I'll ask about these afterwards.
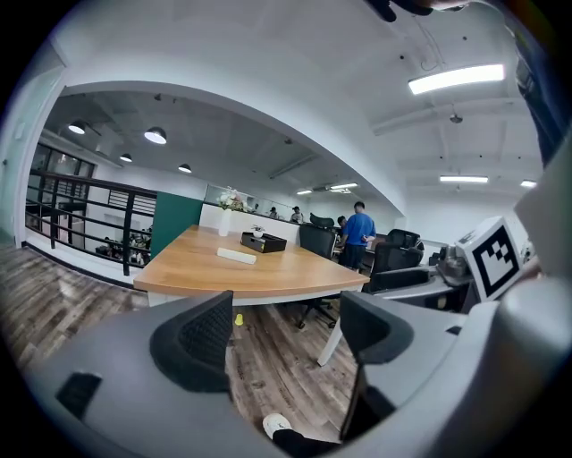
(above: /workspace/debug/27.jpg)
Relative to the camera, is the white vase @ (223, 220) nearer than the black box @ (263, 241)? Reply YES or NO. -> NO
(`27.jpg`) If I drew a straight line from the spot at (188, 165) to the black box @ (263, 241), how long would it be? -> about 5.55 metres
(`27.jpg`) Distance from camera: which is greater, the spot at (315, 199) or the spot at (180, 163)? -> the spot at (315, 199)
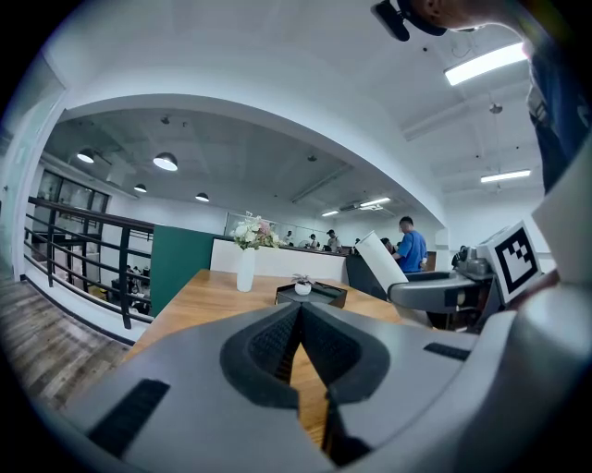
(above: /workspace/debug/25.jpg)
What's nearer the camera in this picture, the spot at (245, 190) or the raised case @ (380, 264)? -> the raised case @ (380, 264)
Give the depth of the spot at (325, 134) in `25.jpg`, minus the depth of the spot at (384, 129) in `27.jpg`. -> -0.83 metres
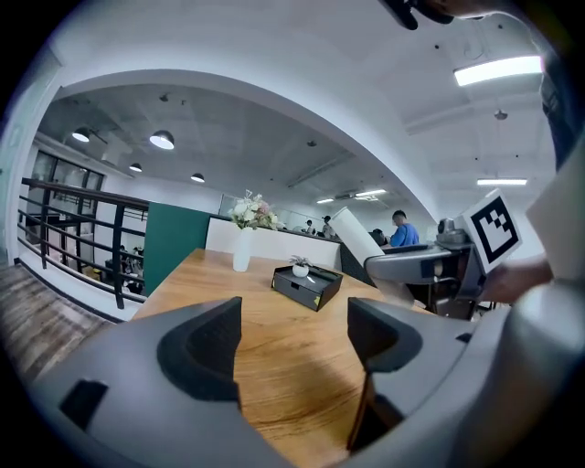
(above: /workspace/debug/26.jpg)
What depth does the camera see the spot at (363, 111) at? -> about 1.44 metres
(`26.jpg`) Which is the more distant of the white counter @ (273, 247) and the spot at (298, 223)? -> the spot at (298, 223)
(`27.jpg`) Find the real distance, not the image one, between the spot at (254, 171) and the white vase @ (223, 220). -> about 5.23 metres
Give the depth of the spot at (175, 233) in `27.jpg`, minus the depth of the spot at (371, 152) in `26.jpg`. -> -0.44 metres
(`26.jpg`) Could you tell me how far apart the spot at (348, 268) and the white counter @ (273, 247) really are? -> about 0.70 metres
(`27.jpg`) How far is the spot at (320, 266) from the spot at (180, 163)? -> about 6.04 metres
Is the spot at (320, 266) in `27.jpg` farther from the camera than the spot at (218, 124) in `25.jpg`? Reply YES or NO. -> NO
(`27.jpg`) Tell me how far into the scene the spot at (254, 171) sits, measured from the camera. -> about 5.44 metres
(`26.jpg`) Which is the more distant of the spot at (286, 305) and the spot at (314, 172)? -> the spot at (314, 172)
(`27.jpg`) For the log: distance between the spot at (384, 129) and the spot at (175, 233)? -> about 3.87 metres
